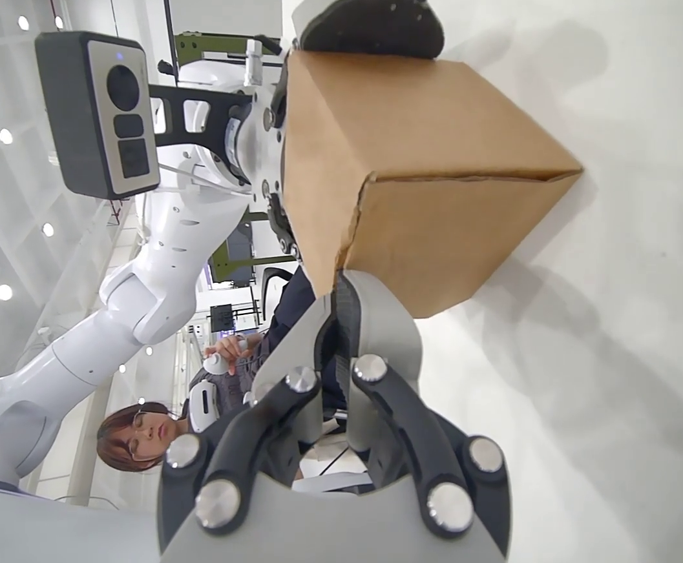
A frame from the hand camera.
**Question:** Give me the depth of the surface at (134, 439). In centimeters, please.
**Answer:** about 82.8 centimeters

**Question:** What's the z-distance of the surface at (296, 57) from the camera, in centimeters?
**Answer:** about 10.8 centimeters

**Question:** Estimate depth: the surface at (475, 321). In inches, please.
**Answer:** about 6.3 inches

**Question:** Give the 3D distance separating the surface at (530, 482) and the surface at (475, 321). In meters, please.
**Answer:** about 0.083 meters

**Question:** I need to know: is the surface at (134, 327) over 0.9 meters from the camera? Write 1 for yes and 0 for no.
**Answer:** 0

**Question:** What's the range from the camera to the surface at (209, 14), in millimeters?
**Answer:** about 1147 millimeters

